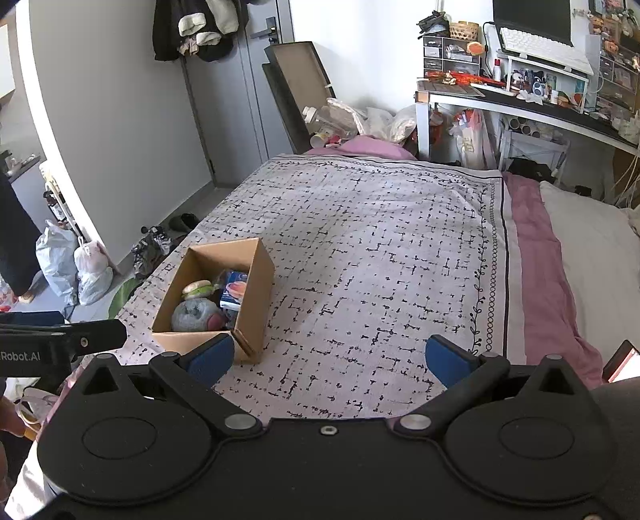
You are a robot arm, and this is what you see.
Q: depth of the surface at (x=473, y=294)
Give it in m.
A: about 0.467 m
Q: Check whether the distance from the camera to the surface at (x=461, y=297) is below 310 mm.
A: no
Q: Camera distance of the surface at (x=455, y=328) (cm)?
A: about 42.5 cm
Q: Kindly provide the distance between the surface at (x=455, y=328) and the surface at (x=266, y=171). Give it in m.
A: about 0.734 m
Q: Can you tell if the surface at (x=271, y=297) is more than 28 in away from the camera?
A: no
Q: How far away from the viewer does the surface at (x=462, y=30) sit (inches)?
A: about 29.9 in
